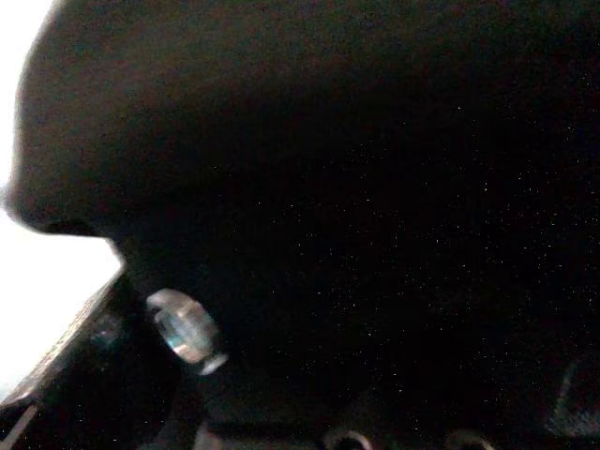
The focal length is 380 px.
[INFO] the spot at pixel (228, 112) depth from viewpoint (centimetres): 5.8
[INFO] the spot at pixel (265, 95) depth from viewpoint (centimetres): 5.5
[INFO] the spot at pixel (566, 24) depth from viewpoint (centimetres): 4.7
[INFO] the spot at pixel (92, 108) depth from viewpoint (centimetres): 6.2
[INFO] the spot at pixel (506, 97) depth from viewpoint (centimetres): 5.9
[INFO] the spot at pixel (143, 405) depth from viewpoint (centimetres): 6.6
